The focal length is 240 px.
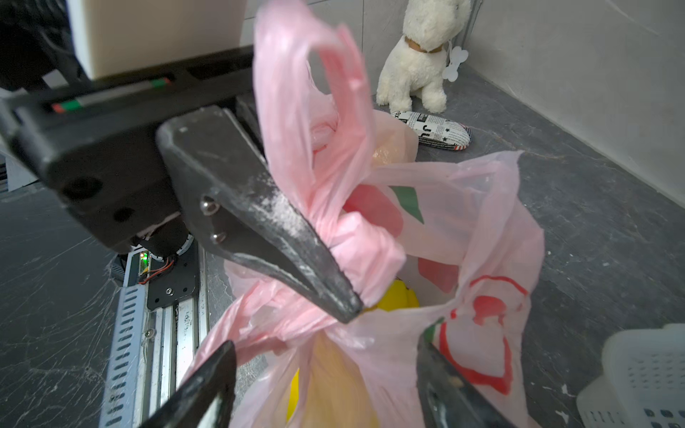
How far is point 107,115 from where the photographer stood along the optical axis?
0.07 metres

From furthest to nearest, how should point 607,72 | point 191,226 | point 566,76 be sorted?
point 566,76 > point 607,72 > point 191,226

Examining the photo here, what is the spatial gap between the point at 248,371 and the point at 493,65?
0.78 metres

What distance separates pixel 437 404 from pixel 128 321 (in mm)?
423

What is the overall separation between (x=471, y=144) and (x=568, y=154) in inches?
6.26

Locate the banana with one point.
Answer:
[398, 296]

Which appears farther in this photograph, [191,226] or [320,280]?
[191,226]

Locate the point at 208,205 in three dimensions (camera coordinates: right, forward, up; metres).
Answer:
(-0.042, 0.084, 0.003)

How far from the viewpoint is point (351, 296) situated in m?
0.08

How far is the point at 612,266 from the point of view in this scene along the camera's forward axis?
0.32 m

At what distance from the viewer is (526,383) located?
25.9 centimetres

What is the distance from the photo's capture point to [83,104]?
0.07m

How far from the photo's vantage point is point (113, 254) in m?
0.41

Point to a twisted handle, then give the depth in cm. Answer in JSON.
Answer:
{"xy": [296, 93], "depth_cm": 5.9}

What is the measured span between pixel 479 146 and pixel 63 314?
2.437 ft

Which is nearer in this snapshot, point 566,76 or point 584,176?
point 584,176

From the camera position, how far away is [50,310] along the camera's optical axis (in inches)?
14.26

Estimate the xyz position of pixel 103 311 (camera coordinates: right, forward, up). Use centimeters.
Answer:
(-33.3, 35.3, -13.4)

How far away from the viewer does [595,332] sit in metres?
0.28
